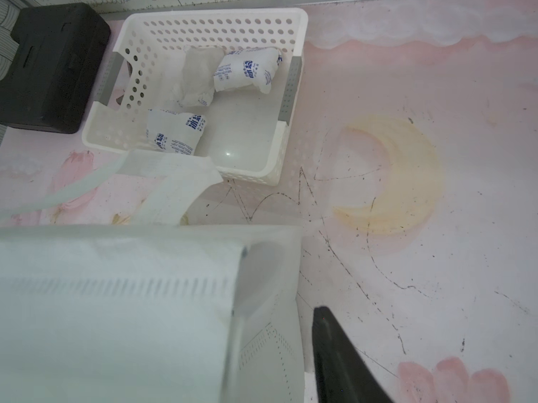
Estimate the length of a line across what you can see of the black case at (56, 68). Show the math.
True size ≈ 14.8 cm
Edges: (16, 55), (93, 80)
Size in pixels = √((93 − 16)² + (80 − 55)²) = 81 px
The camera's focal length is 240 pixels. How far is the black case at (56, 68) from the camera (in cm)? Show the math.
Distance = focal length × true size ÷ size in pixels = 240 × 14.8 ÷ 81 = 43.9 cm
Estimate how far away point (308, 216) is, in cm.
32.4
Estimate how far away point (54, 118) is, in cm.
42.6
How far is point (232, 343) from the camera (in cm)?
7.3
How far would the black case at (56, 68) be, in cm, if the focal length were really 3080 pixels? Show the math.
Distance = focal length × true size ÷ size in pixels = 3080 × 14.8 ÷ 81 = 562.8 cm
